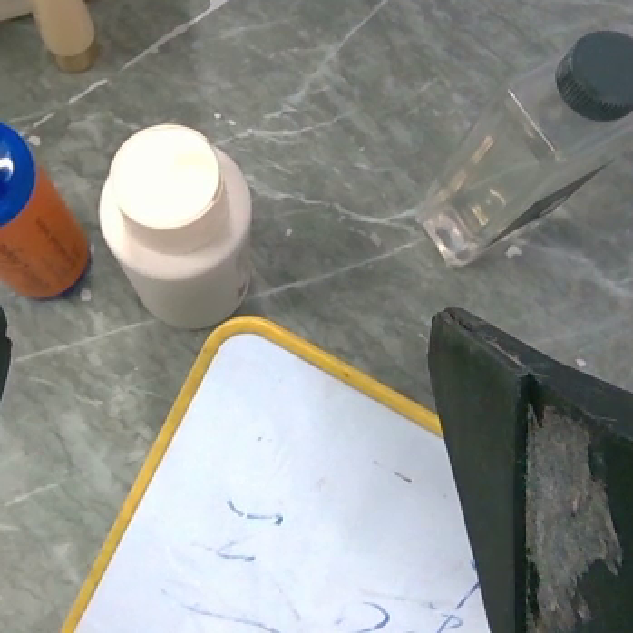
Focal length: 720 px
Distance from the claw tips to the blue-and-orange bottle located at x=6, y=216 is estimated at 19.6 cm.
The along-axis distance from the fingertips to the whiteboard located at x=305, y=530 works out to 1.1 cm.
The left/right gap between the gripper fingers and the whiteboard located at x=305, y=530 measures 2.8 cm to the right.
